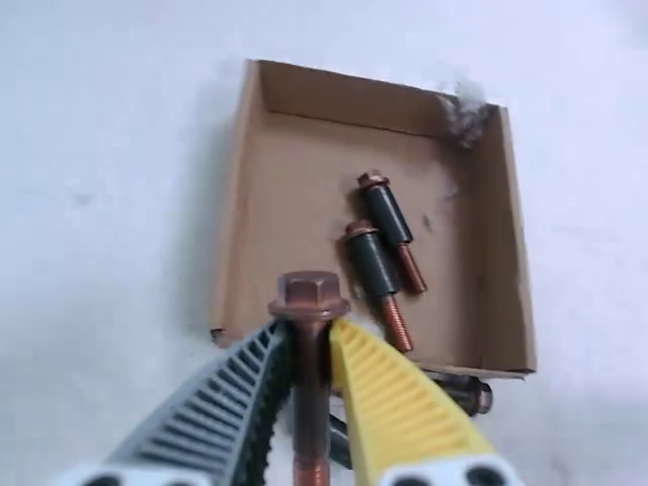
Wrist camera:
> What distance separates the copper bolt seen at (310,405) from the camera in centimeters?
The depth is 11.9 cm.
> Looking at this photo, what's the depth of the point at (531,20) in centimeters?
I'd estimate 39.1 cm.
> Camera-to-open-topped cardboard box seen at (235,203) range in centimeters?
That's 25.5 cm.
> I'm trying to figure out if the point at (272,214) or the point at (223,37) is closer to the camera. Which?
Should be the point at (272,214).
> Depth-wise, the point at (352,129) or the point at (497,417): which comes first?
That's the point at (497,417).
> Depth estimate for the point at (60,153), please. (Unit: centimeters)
Looks like 27.1 cm.
